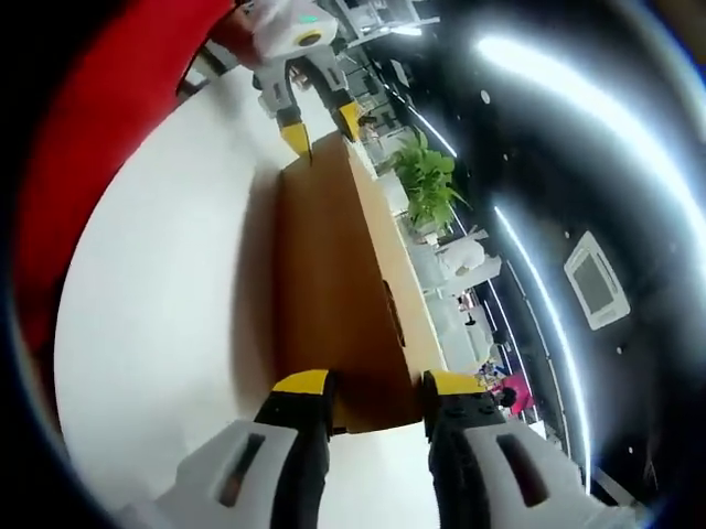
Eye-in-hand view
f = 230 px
How much is the distance from point column 204, row 407 to the green plant seen at column 426, row 181?
Answer: 792mm
Can you tell how far the box seen at column 325, row 288 is from the camera?
Answer: 146mm
How much distance lies between point column 395, row 106 and the box seen at column 325, row 288, point to point?
Answer: 5509mm
Range to the green plant seen at column 426, row 181?
Answer: 729mm
Give an estimate of the distance between point column 380, row 278 and point column 521, row 138.
Answer: 3146mm
Who's closer to the camera, point column 395, row 106 or point column 204, row 407?
Answer: Point column 204, row 407
Judge whether point column 380, row 278 lies more than 200mm away from the camera.
Answer: No
